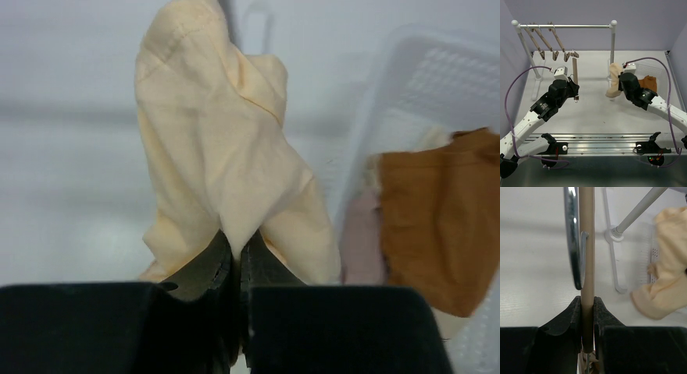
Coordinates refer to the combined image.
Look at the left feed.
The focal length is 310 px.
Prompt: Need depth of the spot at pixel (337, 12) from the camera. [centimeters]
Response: approx. 45.2 cm

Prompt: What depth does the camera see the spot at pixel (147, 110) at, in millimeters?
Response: approx. 144 mm

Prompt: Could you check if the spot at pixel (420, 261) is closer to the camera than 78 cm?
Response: yes

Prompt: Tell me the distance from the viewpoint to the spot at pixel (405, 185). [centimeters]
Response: approx. 33.0 cm

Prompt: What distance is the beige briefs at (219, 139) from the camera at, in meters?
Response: approx. 0.131 m

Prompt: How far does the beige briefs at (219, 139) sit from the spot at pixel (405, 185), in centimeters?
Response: approx. 26.8 cm

